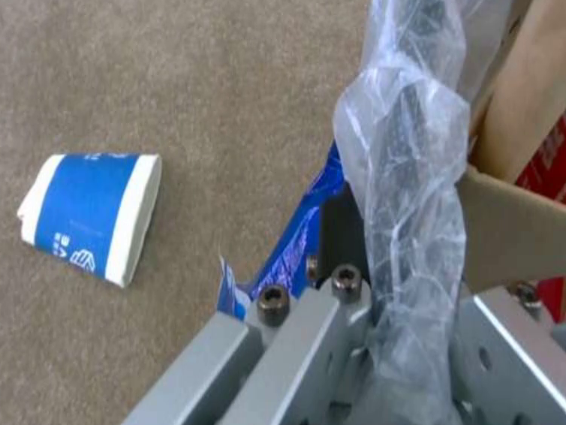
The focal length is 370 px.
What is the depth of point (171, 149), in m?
0.436
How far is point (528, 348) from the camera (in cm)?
7.4
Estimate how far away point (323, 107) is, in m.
0.488
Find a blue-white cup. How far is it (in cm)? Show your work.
Pixel: (89, 214)
Endpoints: (29, 189), (149, 224)
Apparent size = sqrt((149 - 29)^2 + (224 - 189)^2) = 125 px
Physical size ≈ 12.3 cm
Distance from the camera = focal length * physical size / apparent size = 370 * 12.3 / 125 = 36.4 cm
